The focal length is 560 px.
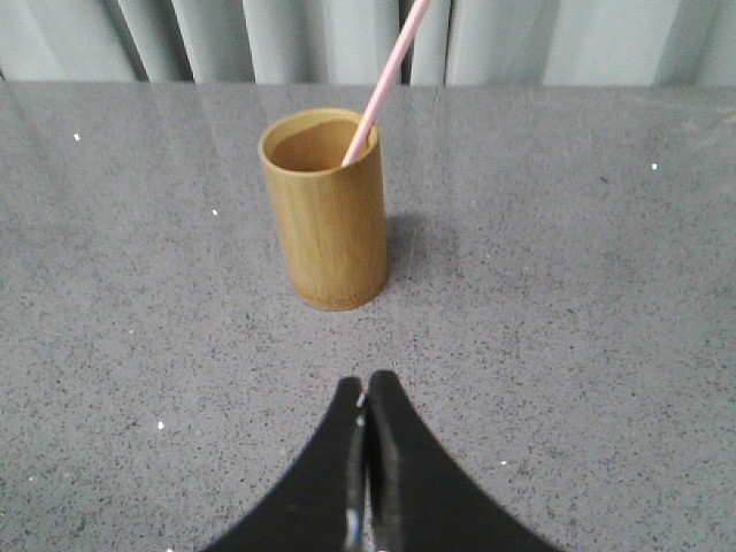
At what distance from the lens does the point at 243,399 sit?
0.381 m

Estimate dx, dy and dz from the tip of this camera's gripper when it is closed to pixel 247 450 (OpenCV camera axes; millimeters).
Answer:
(-76, 85, 238)

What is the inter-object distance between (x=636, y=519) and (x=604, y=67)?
20.49 inches

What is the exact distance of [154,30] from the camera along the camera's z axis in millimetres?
711

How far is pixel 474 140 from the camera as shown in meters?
0.591

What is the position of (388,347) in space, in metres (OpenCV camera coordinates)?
(0.017, 0.061, 0.404)

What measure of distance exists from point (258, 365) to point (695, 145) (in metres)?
0.465

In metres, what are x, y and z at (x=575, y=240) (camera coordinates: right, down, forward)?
(0.175, -0.018, 0.471)

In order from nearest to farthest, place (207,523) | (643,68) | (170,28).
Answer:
1. (207,523)
2. (643,68)
3. (170,28)

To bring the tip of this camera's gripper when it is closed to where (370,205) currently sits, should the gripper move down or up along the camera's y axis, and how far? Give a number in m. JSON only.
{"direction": "up", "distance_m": 0.070}

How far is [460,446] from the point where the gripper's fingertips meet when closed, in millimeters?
250

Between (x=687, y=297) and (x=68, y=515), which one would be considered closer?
(x=68, y=515)

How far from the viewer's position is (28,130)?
0.670 metres

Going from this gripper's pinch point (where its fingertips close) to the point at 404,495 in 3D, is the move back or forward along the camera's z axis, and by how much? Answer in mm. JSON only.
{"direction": "back", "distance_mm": 44}

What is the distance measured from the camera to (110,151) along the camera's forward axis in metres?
0.625

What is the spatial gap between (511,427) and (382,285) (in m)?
0.143

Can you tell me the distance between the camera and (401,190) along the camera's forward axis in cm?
53.8

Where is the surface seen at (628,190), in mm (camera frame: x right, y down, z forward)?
(238, -65, 514)

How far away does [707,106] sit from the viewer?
0.604 m

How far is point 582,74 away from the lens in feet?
2.218

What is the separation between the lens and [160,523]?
12.81 inches

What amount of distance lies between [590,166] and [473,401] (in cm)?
29.2

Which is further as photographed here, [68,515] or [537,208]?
[537,208]

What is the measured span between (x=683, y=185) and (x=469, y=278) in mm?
228

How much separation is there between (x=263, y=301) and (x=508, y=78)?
0.435 m

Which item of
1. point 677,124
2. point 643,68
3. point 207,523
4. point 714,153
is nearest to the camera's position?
point 207,523

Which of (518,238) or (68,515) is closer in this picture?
(68,515)
